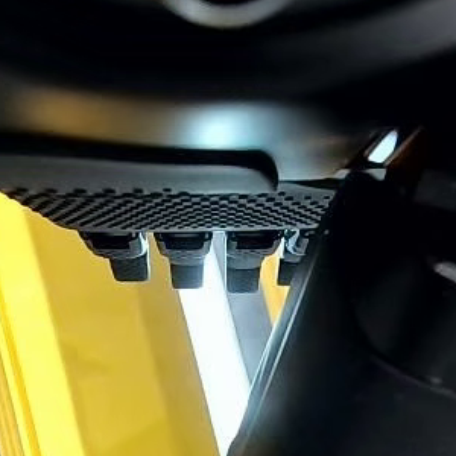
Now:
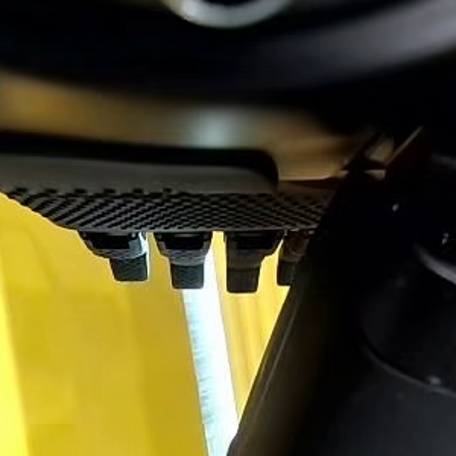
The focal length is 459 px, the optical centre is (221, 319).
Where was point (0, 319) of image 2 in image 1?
[39, 305]
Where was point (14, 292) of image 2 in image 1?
[47, 283]
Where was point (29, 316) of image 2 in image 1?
[60, 303]
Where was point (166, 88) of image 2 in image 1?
on the gripper
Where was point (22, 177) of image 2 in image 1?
on the gripper
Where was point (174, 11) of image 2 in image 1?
on the gripper
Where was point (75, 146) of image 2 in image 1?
on the gripper
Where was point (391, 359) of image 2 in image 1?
on the gripper
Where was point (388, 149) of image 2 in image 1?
on the gripper
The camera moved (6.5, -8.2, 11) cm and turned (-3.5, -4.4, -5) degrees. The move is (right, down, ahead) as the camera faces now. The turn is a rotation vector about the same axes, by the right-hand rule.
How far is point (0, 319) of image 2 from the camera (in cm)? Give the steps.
Match in image 1: (39, 305)
Lens distortion: small
With the camera's turn undone = (39, 305) rotated by (3.5, 4.4, 5) degrees = (81, 264)
Parallax in x = 81 − 0 = 81 px
Pixels from centre = 81 − 221 = -140 px
Depth = (focal length × move right − pixels from centre × move ahead) / parallax = (459 × 6.5 − (-140) × 11) / 81 = (2983.5 − (-1540)) / 81 = 4523.5 / 81 = 55.8 cm
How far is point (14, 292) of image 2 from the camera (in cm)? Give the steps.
Match in image 1: (47, 283)
Lens distortion: small
With the camera's turn undone = (47, 283) rotated by (3.5, 4.4, 5) degrees = (90, 243)
Parallax in x = 90 − 14 = 76 px
Pixels from centre = 90 − 221 = -131 px
Depth = (focal length × move right − pixels from centre × move ahead) / parallax = (459 × 6.5 − (-131) × 11) / 76 = (2983.5 − (-1441)) / 76 = 4424.5 / 76 = 58.2 cm
